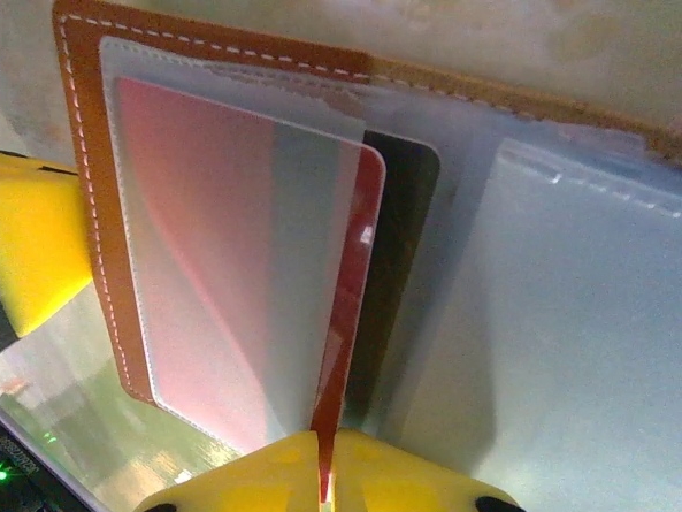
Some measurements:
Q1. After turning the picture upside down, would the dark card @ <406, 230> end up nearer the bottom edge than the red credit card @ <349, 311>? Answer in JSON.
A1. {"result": "yes"}

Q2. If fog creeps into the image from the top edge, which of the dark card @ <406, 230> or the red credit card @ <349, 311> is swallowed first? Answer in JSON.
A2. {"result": "the dark card"}

